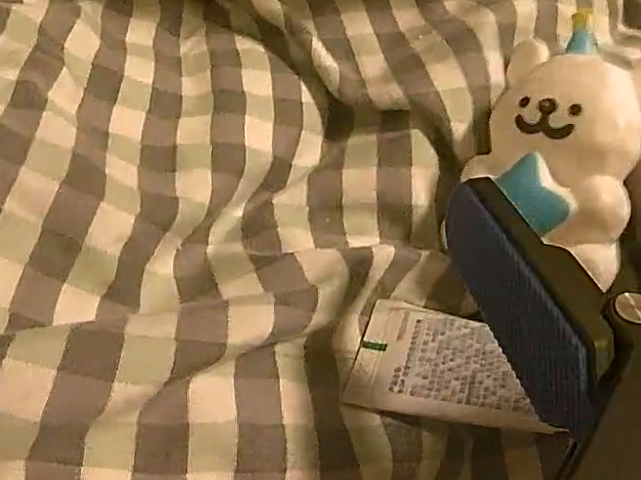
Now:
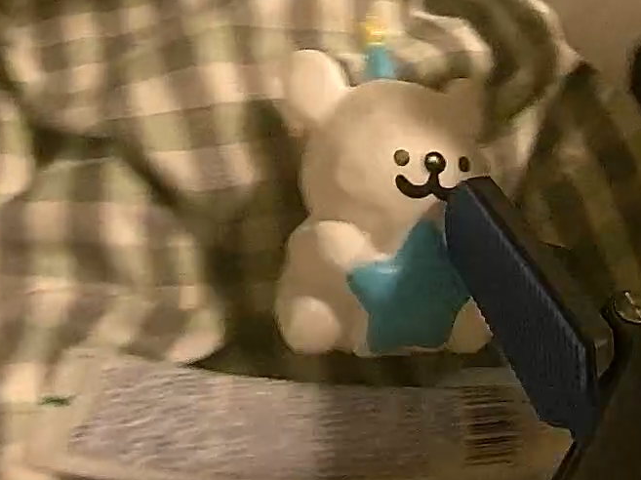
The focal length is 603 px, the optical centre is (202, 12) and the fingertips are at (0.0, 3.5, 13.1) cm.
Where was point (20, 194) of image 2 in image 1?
[320, 165]
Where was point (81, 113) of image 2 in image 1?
[380, 93]
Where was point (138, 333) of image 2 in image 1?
[436, 286]
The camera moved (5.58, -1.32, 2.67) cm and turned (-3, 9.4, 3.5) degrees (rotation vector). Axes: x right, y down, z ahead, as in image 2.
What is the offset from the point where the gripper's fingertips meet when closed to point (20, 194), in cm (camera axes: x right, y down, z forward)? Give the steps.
In image 1: (320, 165)
Lens distortion: too large to triangulate
Depth by eye ≈ 14.3 cm
Right of the camera ≈ -4.6 cm
Down from the camera ≈ 4.6 cm
From the fingertips = (right, down, depth) - fingertips = (-4.6, 4.6, 14.3) - (0.0, 3.5, 13.1) = (-4.6, 1.1, 1.2) cm
If I closed now, would that point be between the fingertips? maybe
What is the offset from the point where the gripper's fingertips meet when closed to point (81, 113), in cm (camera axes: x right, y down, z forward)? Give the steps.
In image 1: (380, 93)
Lens distortion: small
Without the rotation = (380, 93) rotated by (3, -9.4, -3.5) degrees = (279, 51)
Disparity in x = 279 - 81 = 198 px
Pixels from centre = 279 - 202 = 77 px
Depth = (focal length · move right - pixels from centre · move ahead) / disparity = (603 · 5.58 - 77 · 2.67) / 198 = (3364.74 - 205.59) / 198 = 3159.15 / 198 = 16.0 cm
Right of the camera = (x - centre x) · depth / focal length = (81 - 202) · 16.0 / 603 = -3.2 cm
Down from the camera = (y - centre y) · depth / focal length = (113 - 12) · 16.0 / 603 = 2.7 cm
From the fingertips = (right, down, depth) - fingertips = (-3.2, 2.7, 16.0) - (0.0, 3.5, 13.1) = (-3.2, -0.8, 2.9) cm
If I closed now, would that point be between the fingertips? no
